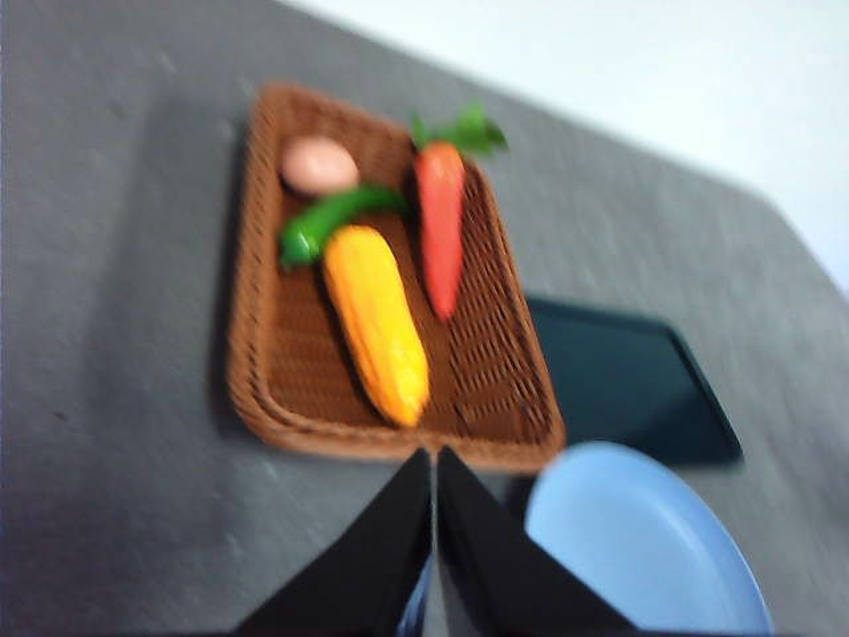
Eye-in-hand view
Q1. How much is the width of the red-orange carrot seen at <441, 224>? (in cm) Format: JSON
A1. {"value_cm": 3.3}

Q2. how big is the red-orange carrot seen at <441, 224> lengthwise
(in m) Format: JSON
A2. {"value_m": 0.138}

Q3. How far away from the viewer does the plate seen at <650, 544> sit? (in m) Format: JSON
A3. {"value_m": 0.427}

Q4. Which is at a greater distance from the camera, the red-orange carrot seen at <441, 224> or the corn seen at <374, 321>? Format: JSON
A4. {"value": "red-orange carrot"}

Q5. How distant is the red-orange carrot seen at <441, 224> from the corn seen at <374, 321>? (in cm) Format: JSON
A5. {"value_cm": 13.1}

